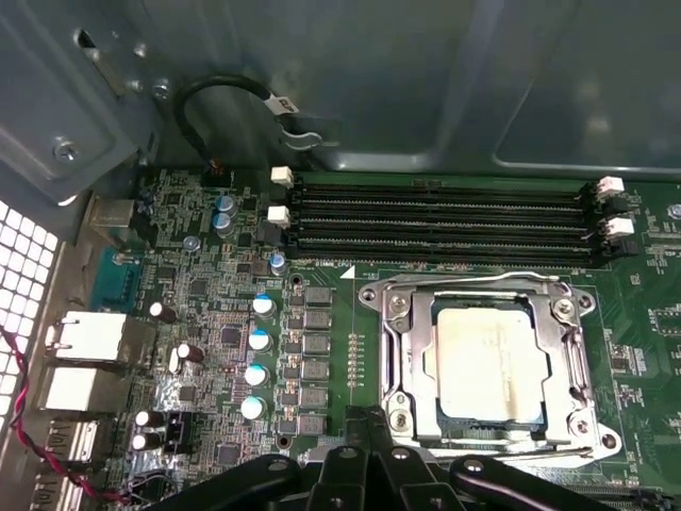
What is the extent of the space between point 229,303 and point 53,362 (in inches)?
2.61

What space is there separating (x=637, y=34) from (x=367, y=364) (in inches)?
5.82

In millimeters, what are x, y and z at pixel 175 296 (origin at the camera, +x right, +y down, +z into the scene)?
(-73, 16, 185)

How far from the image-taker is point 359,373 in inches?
6.80

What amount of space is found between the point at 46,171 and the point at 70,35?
4.3cm

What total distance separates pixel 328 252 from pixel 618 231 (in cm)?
12.5

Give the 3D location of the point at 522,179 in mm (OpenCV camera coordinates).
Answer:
(89, -40, 205)

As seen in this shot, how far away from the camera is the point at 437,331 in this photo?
0.172 meters

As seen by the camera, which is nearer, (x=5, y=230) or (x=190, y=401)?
(x=5, y=230)

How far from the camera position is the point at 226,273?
18.9cm

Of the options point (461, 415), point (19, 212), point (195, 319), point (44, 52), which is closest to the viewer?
point (44, 52)

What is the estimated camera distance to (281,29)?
0.138 m

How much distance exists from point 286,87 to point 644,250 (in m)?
0.176

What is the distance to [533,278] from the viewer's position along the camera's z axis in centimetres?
18.4

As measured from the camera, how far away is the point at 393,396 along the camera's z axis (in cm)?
16.5

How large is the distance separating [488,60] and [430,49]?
21 millimetres

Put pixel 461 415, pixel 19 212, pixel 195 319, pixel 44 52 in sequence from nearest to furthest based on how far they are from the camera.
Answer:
pixel 44 52 < pixel 19 212 < pixel 461 415 < pixel 195 319

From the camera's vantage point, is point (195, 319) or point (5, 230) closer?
point (5, 230)

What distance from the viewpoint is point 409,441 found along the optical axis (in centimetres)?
15.9

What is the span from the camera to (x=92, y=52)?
124 millimetres

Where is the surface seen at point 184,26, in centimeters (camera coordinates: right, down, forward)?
(-5.1, -7.7, 13.6)

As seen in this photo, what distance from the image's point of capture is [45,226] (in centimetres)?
14.7

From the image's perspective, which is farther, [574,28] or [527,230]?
[527,230]
